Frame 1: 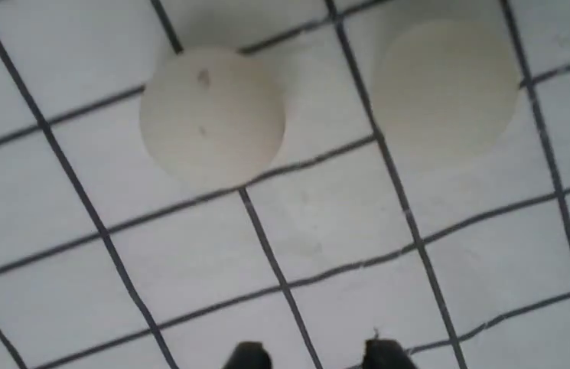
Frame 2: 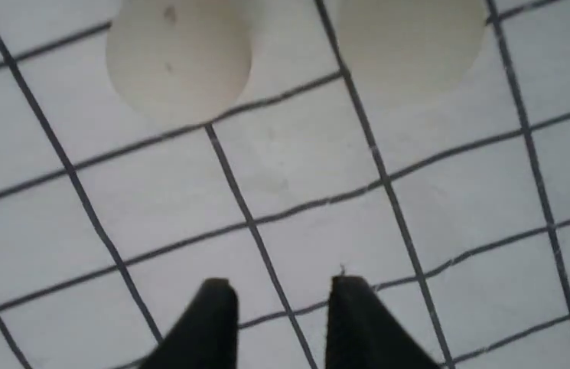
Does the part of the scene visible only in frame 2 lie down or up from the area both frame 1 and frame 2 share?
down
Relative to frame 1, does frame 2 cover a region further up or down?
down
